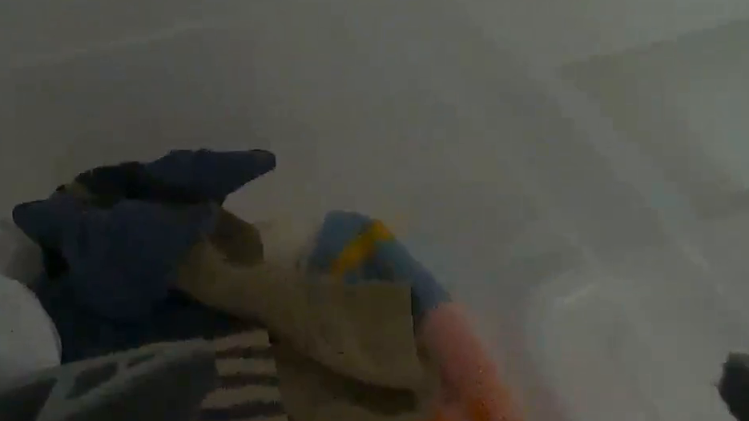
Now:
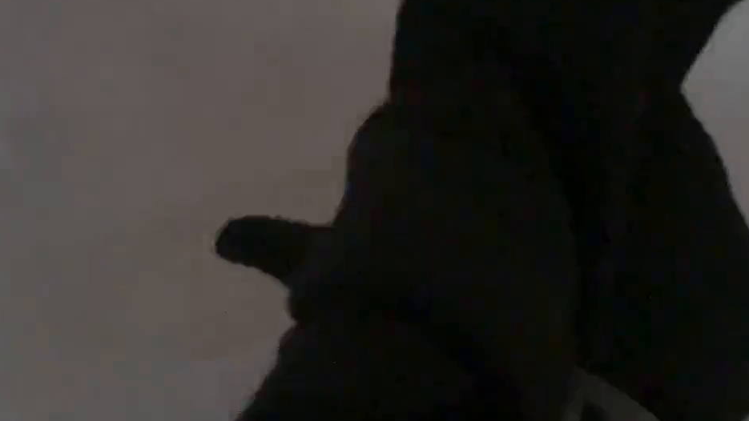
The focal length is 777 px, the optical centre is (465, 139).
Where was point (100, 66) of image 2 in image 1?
out of view
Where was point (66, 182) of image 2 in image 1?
out of view
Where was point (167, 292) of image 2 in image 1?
out of view
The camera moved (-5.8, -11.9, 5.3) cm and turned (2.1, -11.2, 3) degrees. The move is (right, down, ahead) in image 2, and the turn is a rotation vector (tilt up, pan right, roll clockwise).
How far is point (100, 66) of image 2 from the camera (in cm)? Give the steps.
Same point in image 1: out of view, so can't triangulate
Depth by eye ≈ 35.4 cm
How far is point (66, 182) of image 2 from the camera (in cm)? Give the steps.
Same point in image 1: out of view, so can't triangulate
Depth by eye ≈ 38.0 cm
